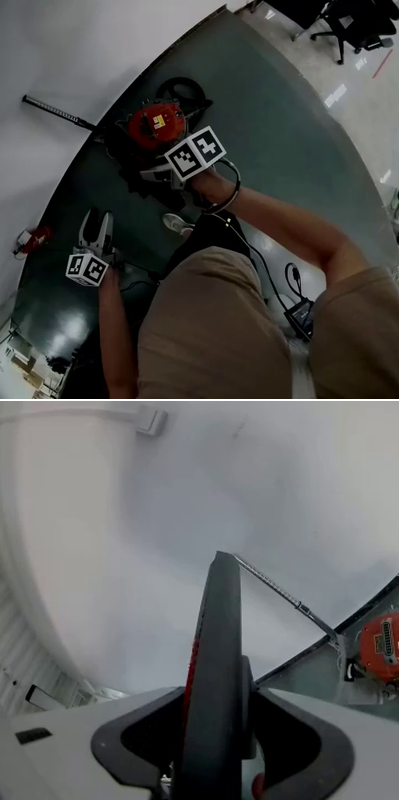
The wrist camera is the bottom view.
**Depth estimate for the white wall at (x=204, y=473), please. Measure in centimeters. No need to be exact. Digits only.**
48

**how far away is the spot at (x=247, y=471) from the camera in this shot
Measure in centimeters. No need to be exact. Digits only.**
45

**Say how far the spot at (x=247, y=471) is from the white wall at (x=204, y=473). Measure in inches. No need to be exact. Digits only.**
5

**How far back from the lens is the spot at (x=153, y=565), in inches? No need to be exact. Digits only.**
30

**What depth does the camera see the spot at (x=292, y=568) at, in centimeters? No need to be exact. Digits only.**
64

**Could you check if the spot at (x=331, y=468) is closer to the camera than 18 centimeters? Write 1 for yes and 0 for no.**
0

